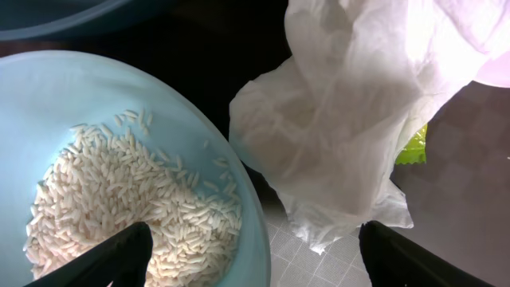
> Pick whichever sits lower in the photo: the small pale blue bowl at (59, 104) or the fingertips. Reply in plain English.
The fingertips are lower in the photo.
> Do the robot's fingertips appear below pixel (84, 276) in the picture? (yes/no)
No.
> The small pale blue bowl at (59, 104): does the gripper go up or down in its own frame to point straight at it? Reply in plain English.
In the gripper's own frame, pointing straight at the small pale blue bowl at (59, 104) requires the gripper to move up.
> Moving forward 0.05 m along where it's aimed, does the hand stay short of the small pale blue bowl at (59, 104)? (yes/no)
No.
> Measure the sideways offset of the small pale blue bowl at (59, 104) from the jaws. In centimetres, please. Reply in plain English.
The sideways correction needed to align the end effector with the small pale blue bowl at (59, 104) is 7.3 cm left.
